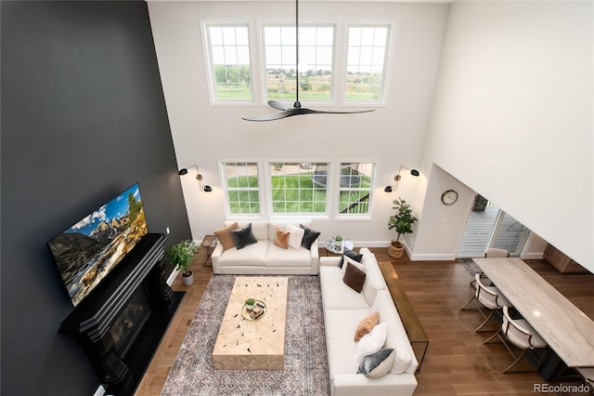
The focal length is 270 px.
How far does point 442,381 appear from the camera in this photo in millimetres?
3678

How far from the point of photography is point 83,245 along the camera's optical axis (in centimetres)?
306

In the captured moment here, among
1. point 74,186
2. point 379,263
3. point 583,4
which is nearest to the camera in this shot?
point 583,4

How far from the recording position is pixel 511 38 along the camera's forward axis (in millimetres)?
3293

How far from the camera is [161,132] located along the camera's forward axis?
5137 mm

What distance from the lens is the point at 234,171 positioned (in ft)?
20.0

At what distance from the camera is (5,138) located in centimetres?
240

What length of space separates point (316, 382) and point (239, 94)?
5.02 metres

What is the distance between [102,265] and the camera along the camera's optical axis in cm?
338

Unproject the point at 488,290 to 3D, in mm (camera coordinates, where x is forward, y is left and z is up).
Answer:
(4070, -2853, -1375)

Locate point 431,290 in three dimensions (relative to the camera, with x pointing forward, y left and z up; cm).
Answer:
(525, -257, -177)

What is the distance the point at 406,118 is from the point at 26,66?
5.58 meters

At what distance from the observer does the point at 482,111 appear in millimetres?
3844

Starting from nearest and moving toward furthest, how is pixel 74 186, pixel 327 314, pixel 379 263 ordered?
pixel 74 186 → pixel 327 314 → pixel 379 263

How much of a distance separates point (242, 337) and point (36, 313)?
2285 mm

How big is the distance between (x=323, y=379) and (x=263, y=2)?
19.5ft

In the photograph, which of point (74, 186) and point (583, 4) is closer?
point (583, 4)

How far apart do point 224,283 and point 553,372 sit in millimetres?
5146

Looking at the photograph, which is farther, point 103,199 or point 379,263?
point 379,263

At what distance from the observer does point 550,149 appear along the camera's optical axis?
277 cm

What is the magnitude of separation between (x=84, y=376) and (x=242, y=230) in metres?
3.16

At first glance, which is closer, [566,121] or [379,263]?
[566,121]

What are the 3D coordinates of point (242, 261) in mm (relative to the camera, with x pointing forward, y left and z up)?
(5461, 1084, -1270)
